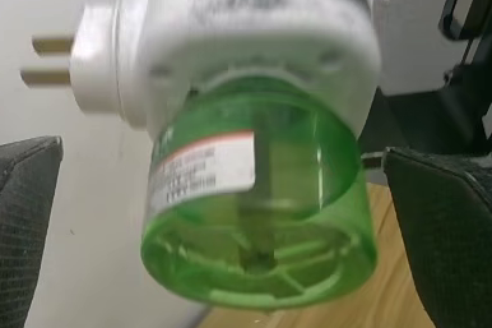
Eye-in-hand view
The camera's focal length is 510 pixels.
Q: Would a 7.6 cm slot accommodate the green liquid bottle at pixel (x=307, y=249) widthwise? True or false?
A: true
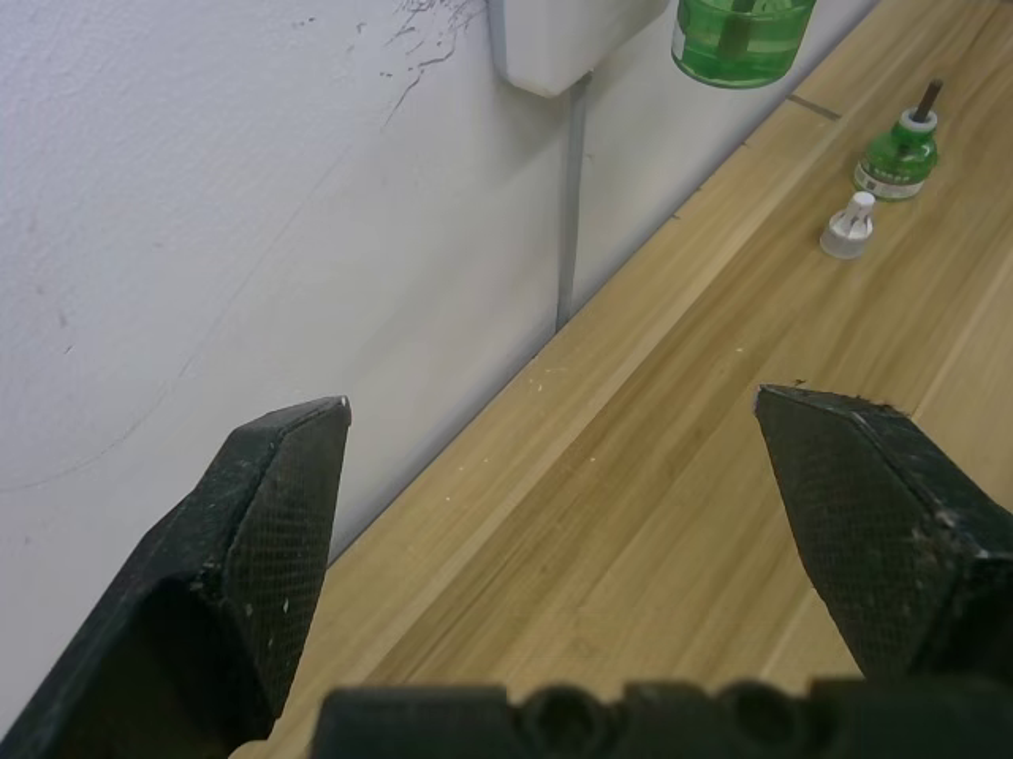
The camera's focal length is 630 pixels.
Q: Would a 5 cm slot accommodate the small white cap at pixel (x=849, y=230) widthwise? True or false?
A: true
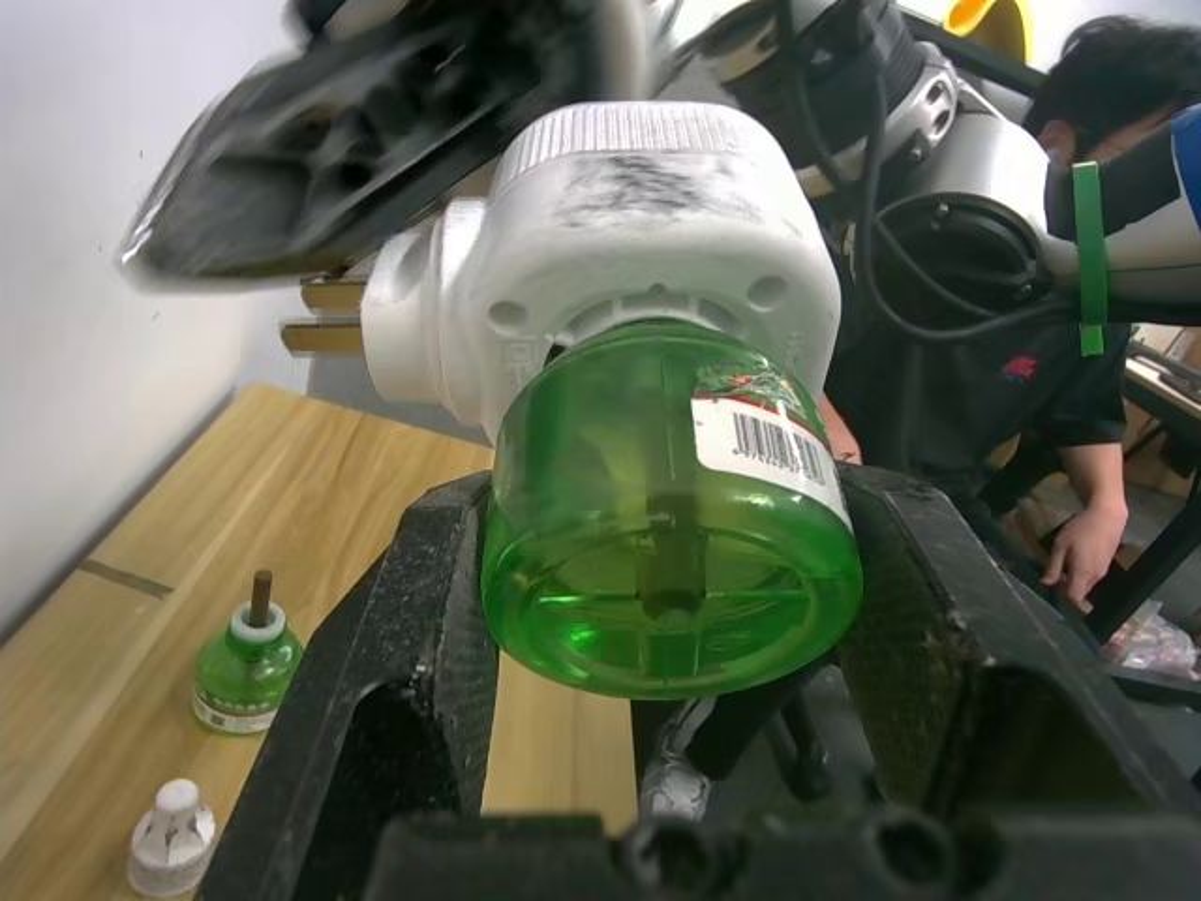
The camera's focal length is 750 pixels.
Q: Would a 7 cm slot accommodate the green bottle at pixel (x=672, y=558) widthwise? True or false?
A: true
